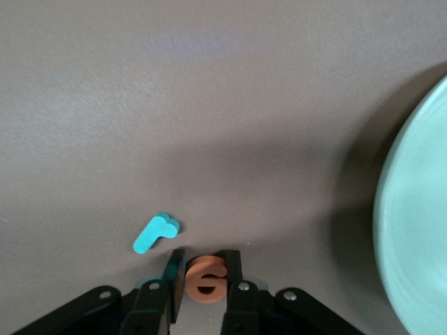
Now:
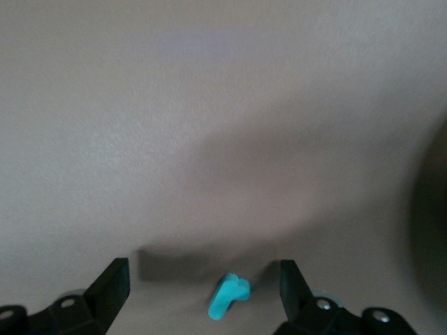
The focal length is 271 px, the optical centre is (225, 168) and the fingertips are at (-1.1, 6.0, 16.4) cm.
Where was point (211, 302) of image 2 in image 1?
[138, 235]
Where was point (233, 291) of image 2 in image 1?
[161, 227]
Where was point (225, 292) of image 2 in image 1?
[154, 227]
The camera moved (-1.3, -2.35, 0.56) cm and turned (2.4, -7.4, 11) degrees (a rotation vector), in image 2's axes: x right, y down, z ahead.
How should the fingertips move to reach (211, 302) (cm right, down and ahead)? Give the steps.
Match in image 1: (138, 235)
Lens distortion: small
With the camera's turn undone = (138, 235) rotated by (-2.4, 7.4, -11) degrees = (189, 257)
Disparity in y = 257 − 302 = -45 px
Pixels from centre = 257 − 168 = 89 px
Depth = (focal length × move down − pixels from centre × move ahead) ÷ disparity = (271 × (-2.35) − 89 × 0.56) ÷ (-45) = (-636.85 − 49.84) ÷ (-45) = -686.69 ÷ (-45) = 15.3 cm
Right of the camera = (x − centre x) × depth ÷ focal length = (211 − 225) × 15.3 ÷ 271 = -0.8 cm
Down from the camera = (y − centre y) × depth ÷ focal length = (302 − 168) × 15.3 ÷ 271 = 7.6 cm
From the fingertips = (right, down, depth) − fingertips = (-0.8, 7.6, 15.3) − (-1.1, 6.0, 16.4) = (0.3, 1.6, -1.1) cm
Between the fingers? maybe
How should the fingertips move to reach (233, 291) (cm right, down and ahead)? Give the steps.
Match in image 1: (161, 227)
Lens distortion: small
With the camera's turn undone = (161, 227) rotated by (-2.4, 7.4, -11) degrees = (210, 245)
Disparity in y = 245 − 291 = -46 px
Pixels from centre = 245 − 168 = 77 px
Depth = (focal length × move down − pixels from centre × move ahead) ÷ disparity = (271 × (-2.35) − 77 × 0.56) ÷ (-46) = (-636.85 − 43.12) ÷ (-46) = -679.97 ÷ (-46) = 14.8 cm
Right of the camera = (x − centre x) × depth ÷ focal length = (233 − 225) × 14.8 ÷ 271 = 0.4 cm
Down from the camera = (y − centre y) × depth ÷ focal length = (291 − 168) × 14.8 ÷ 271 = 6.7 cm
From the fingertips = (right, down, depth) − fingertips = (0.4, 6.7, 14.8) − (-1.1, 6.0, 16.4) = (1.5, 0.7, -1.6) cm
Between the fingers? yes
